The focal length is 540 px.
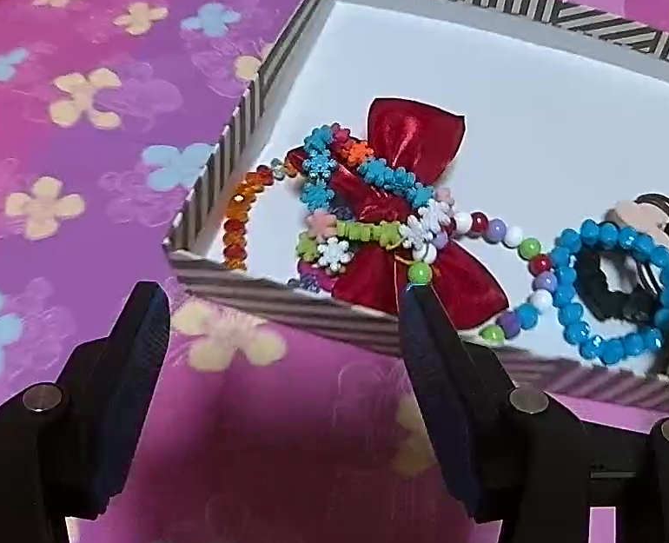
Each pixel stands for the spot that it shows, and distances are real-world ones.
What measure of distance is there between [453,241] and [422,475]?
96mm

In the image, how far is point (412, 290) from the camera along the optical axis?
119 mm

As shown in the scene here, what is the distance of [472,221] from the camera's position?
0.226 meters

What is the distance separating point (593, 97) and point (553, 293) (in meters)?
0.144

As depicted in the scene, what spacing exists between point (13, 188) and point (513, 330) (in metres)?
0.250

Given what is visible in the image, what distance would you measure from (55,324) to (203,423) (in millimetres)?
79

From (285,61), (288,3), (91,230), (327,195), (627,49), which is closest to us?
(327,195)

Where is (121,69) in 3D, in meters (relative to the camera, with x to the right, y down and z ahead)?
(-0.120, -0.111, 0.268)

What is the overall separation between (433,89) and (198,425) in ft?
0.688

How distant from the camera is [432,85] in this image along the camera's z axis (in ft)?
0.928

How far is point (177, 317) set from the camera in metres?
0.214

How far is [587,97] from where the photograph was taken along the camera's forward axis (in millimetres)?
284

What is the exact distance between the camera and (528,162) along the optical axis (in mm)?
259

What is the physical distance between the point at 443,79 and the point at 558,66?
0.081 meters

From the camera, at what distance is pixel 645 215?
0.752 feet

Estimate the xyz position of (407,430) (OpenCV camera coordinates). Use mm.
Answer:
(28, 60, 195)

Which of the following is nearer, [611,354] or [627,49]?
[611,354]

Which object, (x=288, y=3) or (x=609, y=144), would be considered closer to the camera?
(x=609, y=144)

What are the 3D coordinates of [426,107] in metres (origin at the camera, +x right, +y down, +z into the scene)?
(0.043, -0.074, 0.234)

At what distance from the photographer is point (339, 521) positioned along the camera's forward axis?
17.7cm

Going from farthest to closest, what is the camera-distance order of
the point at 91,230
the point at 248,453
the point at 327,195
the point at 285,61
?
the point at 285,61
the point at 91,230
the point at 327,195
the point at 248,453

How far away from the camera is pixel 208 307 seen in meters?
0.217

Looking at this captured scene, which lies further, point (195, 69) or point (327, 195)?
point (195, 69)
